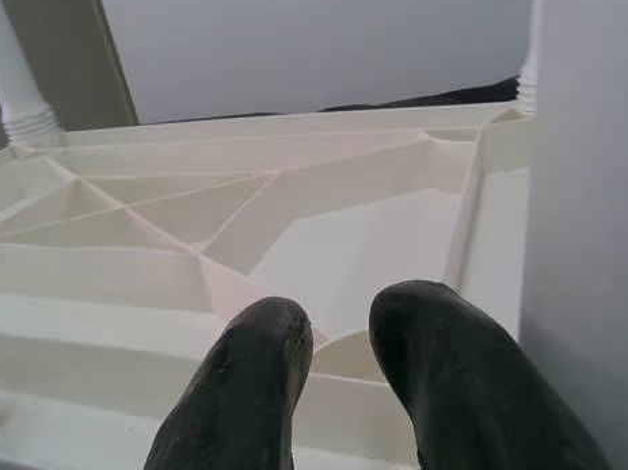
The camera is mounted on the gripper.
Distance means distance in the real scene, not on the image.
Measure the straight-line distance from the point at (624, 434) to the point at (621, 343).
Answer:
1.4 centimetres
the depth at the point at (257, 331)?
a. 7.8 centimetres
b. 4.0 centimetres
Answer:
a
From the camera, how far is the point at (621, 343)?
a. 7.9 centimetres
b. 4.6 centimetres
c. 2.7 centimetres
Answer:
a
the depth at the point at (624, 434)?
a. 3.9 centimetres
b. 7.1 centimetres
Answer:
b
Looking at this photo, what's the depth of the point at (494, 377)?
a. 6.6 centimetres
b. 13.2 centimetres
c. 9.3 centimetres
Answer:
a
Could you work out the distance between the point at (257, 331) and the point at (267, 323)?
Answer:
0.4 centimetres
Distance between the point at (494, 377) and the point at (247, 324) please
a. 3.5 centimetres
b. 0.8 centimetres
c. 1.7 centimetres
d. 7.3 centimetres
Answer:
a
